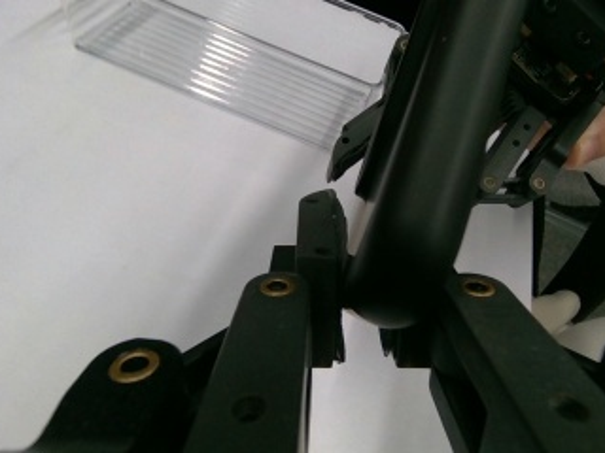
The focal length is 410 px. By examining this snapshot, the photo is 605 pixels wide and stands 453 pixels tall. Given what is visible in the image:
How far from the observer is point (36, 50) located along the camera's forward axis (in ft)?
1.13

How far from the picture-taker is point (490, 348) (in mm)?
60

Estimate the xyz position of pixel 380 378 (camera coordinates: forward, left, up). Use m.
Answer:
(0.242, -0.047, -0.091)

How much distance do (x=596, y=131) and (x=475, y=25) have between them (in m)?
0.16

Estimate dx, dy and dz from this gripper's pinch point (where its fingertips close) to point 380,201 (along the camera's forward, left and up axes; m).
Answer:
(-0.035, 0.002, 0.007)

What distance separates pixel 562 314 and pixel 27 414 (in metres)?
0.43

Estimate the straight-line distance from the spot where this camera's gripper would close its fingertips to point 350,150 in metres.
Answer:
0.07

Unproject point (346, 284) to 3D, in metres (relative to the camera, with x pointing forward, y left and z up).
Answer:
(0.083, -0.009, -0.012)

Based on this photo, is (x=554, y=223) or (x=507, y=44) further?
(x=554, y=223)

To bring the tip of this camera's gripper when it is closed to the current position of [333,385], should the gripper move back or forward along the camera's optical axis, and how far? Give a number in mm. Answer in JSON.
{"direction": "forward", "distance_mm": 124}

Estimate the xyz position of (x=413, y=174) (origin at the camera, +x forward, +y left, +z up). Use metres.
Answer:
(0.073, -0.020, 0.009)

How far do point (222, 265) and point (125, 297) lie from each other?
0.06 meters

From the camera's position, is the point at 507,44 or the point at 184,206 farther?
the point at 184,206

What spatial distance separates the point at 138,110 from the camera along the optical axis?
32.8 cm

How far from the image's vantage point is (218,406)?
0.05m

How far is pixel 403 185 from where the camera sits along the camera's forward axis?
2.88 inches

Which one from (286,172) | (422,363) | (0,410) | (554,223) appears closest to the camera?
(422,363)

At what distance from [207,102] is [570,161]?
27.0 cm

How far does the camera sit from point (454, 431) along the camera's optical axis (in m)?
0.07

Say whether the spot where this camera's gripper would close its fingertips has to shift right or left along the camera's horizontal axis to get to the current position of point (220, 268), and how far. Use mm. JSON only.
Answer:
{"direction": "left", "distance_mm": 68}

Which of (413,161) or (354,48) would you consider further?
(354,48)

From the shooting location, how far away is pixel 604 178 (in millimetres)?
296

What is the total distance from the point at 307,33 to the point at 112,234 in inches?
11.75

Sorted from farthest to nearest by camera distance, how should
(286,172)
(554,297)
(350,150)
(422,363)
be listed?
(554,297) > (286,172) > (350,150) > (422,363)

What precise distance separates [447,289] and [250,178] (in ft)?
0.81

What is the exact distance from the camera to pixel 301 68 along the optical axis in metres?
0.40

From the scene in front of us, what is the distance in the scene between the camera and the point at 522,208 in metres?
0.35
